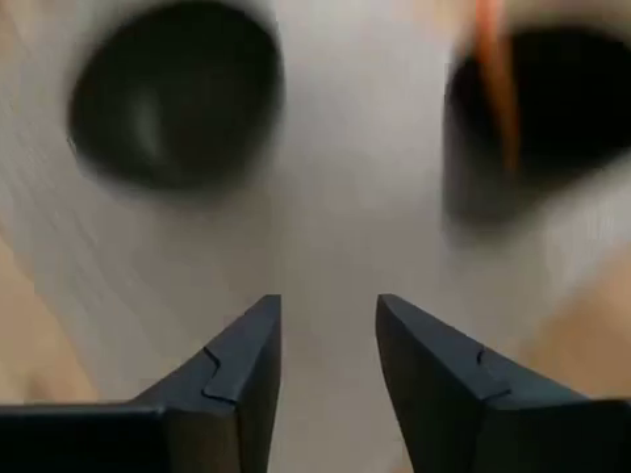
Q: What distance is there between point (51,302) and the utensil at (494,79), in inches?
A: ~13.3 inches
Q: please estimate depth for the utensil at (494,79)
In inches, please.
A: Looks like 6.9 inches.
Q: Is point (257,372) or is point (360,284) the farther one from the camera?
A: Farther: point (360,284)
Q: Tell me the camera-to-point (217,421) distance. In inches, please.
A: Close to 1.9 inches.
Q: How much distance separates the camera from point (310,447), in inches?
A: Depth: 10.4 inches.
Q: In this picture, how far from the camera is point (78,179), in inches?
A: 14.0 inches, roughly.
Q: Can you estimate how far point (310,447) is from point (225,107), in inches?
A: ~9.8 inches
